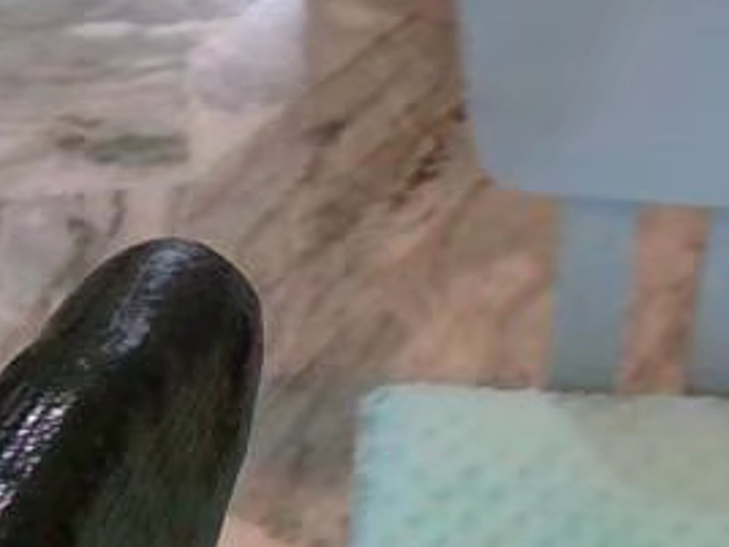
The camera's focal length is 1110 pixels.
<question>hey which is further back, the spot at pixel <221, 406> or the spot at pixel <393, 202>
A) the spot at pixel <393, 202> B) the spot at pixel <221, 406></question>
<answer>A</answer>
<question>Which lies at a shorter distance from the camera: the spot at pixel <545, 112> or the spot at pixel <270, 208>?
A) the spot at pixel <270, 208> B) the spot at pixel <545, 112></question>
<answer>B</answer>
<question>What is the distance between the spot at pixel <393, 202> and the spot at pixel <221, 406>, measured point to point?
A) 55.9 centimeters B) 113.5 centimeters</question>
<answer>B</answer>
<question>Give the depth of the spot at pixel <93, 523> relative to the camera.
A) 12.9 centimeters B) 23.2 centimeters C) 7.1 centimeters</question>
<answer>C</answer>
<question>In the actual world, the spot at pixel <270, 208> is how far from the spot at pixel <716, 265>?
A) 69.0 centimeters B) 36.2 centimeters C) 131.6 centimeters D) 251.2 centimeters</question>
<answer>A</answer>
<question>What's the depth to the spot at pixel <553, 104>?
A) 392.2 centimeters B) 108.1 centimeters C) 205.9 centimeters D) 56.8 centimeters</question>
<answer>D</answer>
